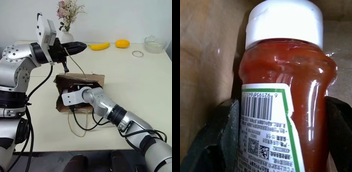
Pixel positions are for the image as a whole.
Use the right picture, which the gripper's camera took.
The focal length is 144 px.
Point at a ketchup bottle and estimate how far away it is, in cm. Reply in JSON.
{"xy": [284, 91], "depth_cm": 7.2}
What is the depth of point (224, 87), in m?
0.09
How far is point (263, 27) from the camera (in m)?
0.08
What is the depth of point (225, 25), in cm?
9.0
